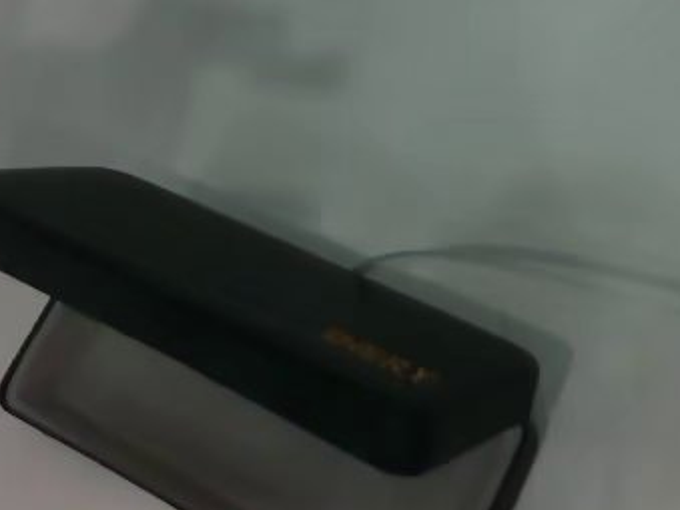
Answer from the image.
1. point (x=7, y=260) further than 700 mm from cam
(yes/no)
no
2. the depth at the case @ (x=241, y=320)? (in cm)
Looks like 30.0 cm.
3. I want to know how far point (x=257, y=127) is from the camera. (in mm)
413 mm or so.
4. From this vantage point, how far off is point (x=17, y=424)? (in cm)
About 41.7 cm from the camera.
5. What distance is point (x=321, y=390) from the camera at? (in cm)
Roughly 28.4 cm.
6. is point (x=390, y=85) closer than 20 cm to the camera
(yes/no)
no
